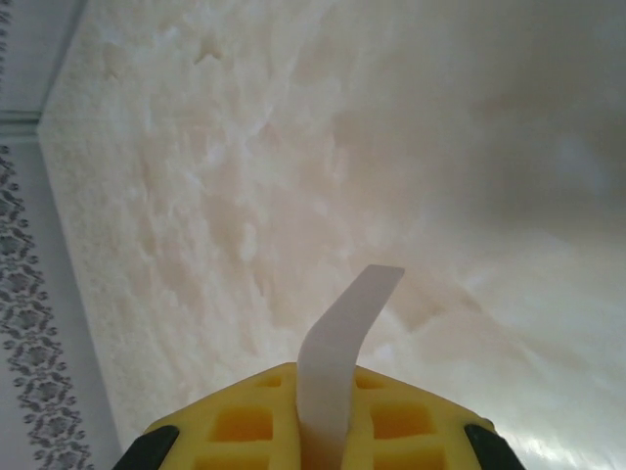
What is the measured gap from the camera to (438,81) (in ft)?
0.390

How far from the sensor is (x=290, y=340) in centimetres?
20.6

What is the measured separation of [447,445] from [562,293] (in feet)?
0.231

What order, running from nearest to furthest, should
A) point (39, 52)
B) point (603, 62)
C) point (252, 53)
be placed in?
point (603, 62) < point (252, 53) < point (39, 52)

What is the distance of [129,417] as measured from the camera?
524mm

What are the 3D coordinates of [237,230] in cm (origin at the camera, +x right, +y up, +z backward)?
(-4.4, 0.5, -22.2)

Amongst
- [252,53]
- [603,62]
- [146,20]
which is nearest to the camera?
[603,62]

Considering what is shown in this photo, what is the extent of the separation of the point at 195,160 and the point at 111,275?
272 millimetres

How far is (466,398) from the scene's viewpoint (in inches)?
5.32

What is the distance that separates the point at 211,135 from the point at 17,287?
57.1cm

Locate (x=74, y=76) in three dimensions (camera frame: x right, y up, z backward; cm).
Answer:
(-24.1, 16.4, -38.5)

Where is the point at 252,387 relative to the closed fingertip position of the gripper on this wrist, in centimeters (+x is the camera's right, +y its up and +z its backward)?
(-1.3, 0.5, 1.6)

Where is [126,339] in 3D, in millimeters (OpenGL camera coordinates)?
(-219, -117, -448)

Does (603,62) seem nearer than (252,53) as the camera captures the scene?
Yes

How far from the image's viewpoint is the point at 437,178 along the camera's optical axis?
0.413 ft

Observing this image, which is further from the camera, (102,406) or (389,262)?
(102,406)

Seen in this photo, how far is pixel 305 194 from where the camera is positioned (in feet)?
0.569

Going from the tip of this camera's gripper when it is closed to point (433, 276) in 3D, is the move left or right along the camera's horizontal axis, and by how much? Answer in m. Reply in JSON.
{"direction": "right", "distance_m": 0.042}

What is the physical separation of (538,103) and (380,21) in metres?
0.060

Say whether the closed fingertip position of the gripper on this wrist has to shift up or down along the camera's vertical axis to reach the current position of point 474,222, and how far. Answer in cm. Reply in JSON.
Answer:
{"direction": "up", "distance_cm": 4.0}

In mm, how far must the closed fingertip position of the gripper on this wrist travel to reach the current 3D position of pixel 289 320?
111

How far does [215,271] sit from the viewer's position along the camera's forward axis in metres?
0.251

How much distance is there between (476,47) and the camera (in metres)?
0.109

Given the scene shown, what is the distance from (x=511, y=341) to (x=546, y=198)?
1.80 inches

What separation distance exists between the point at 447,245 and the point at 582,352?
4.7cm

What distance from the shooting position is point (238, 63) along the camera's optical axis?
189 mm

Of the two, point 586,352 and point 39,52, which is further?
point 39,52
